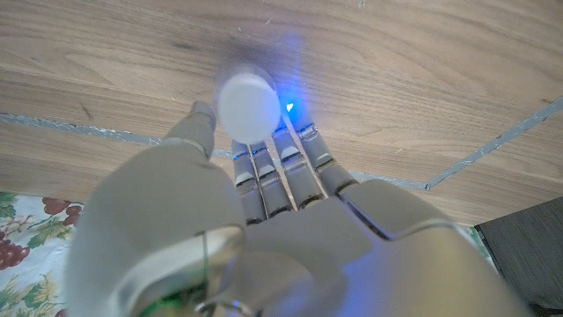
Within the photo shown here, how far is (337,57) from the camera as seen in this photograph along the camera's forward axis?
0.171 meters

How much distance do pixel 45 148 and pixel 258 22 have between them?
14.81 inches

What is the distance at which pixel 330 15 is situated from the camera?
0.148 metres

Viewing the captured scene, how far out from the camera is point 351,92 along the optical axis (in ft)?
0.645

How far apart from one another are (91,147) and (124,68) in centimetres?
17.2

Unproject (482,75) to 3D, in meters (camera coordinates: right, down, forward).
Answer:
(0.182, -0.071, 0.175)

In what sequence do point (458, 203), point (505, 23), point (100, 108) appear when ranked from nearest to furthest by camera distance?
point (505, 23), point (100, 108), point (458, 203)

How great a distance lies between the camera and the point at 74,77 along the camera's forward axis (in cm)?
20.2

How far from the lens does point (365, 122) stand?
224 millimetres

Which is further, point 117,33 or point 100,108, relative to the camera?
point 100,108

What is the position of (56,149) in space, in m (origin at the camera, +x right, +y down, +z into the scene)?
(-0.335, -0.019, 0.300)

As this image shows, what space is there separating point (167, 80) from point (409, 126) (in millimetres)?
265

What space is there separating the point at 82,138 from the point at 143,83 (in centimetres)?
16.3

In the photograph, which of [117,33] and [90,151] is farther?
[90,151]

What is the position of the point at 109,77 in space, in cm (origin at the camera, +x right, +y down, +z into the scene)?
(-17.0, -7.9, 20.0)

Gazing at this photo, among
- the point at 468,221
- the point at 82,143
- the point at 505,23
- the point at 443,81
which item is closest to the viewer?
the point at 505,23

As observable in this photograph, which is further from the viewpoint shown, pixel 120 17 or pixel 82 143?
pixel 82 143

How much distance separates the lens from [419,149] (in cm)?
25.1

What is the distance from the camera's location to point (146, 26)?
16.1 centimetres

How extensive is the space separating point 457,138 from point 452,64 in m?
0.104

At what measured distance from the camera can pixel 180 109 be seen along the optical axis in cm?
22.6

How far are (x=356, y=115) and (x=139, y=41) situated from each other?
0.218 m

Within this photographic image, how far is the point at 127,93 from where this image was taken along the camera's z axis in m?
0.214
